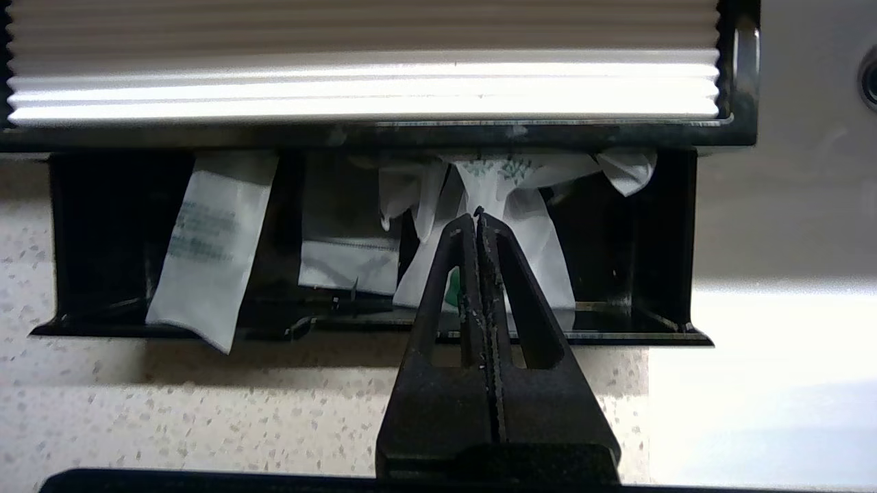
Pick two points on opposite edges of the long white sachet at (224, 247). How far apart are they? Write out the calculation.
Physical size ≈ 2.6 cm
Endpoints: (171, 233), (254, 255)
Apparent size = sqrt((254 - 171)^2 + (255 - 233)^2) = 86 px
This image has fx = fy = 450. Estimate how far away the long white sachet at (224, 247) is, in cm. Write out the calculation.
Depth = focal length * physical size / apparent size = 450 * 2.6 / 86 = 13.6 cm
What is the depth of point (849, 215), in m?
0.32
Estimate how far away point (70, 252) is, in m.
0.15
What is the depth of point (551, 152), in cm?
13.3
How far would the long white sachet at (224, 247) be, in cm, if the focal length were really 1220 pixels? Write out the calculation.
Depth = focal length * physical size / apparent size = 1220 * 2.6 / 86 = 36.9 cm
